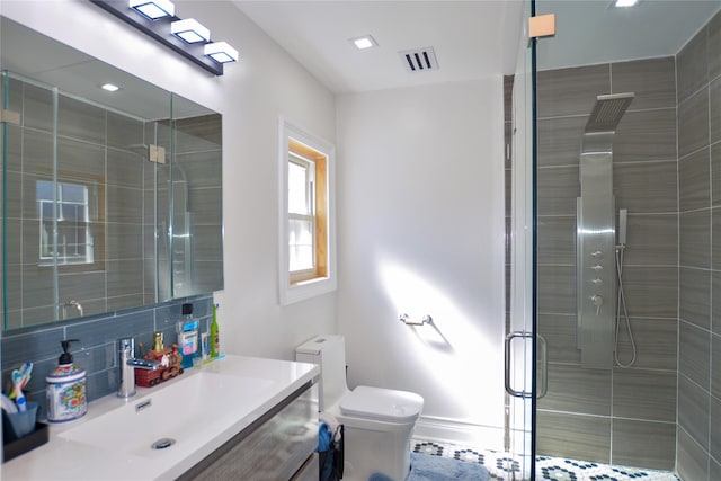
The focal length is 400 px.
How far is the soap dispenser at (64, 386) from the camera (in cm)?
108.7
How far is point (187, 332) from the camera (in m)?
1.542
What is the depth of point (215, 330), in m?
1.673
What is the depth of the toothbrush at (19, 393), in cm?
97.6
